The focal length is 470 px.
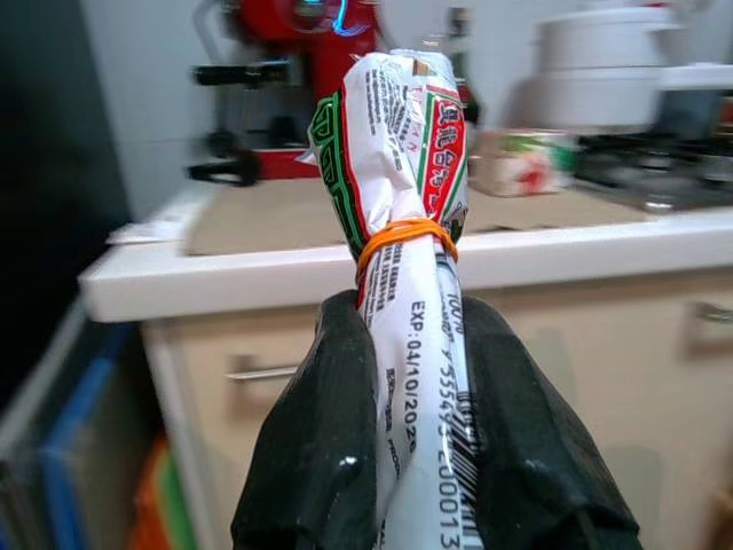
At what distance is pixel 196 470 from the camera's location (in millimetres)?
426

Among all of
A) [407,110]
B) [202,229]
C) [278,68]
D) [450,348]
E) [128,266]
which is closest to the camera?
[450,348]

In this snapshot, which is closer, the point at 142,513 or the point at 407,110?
the point at 407,110

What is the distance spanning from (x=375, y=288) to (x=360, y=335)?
13 millimetres

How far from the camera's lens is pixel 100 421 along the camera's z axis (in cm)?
36.7

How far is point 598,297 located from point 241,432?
1.117ft

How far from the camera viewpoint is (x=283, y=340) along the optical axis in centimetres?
38.1

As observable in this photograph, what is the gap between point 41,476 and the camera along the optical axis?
1.046 ft

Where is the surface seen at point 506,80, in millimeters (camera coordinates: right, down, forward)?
(255, -365, 872)

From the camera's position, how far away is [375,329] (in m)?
0.08

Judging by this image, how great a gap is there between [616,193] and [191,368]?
44.3 centimetres

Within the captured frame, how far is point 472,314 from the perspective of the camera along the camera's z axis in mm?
80

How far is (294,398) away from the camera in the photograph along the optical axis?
0.210 feet

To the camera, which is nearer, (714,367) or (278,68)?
(714,367)

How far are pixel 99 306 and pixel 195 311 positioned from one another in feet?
0.22

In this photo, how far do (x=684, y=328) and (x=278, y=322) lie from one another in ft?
1.24

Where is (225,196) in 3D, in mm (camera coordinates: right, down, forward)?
(-186, -100, 593)

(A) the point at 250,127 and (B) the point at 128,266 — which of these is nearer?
(B) the point at 128,266

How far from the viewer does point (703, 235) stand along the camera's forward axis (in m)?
0.40

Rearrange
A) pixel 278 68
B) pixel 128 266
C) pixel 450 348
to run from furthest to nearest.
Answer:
1. pixel 278 68
2. pixel 128 266
3. pixel 450 348

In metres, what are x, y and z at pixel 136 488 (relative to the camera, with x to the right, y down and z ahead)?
(-0.212, 0.193, 0.420)

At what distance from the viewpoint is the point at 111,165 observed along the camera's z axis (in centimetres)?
78.4

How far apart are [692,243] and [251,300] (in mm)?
369
